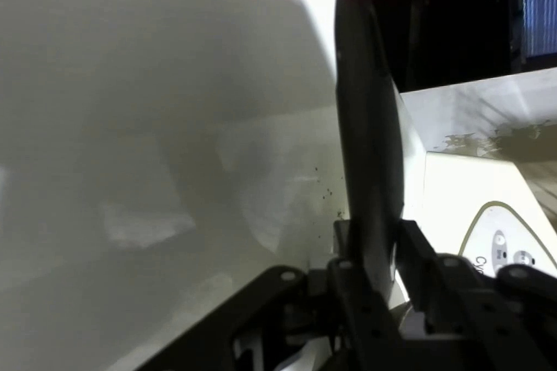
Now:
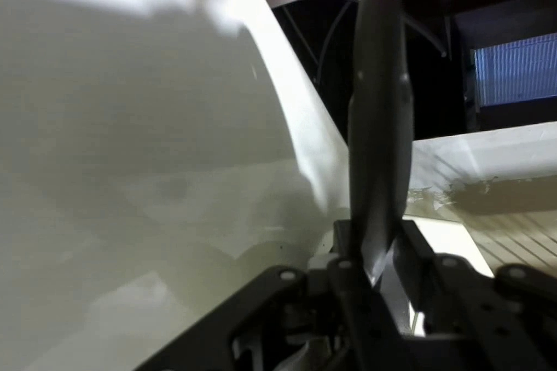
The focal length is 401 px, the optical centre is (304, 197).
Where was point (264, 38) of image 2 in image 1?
out of view
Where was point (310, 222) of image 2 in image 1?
hidden
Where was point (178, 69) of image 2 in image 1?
out of view
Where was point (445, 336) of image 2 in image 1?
on the gripper
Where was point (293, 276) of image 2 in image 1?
on the gripper
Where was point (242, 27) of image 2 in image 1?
out of view
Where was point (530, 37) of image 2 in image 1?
out of view
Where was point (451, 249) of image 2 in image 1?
[500, 188]
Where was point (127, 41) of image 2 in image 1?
out of view
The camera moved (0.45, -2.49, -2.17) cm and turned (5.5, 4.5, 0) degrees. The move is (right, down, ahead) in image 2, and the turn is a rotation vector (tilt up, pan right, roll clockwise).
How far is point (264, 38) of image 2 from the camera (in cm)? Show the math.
Same point in image 1: out of view, so can't triangulate
Depth ≈ 23.2 cm
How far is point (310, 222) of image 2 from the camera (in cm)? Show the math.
Same point in image 1: hidden, so can't triangulate
Depth ≈ 27.4 cm
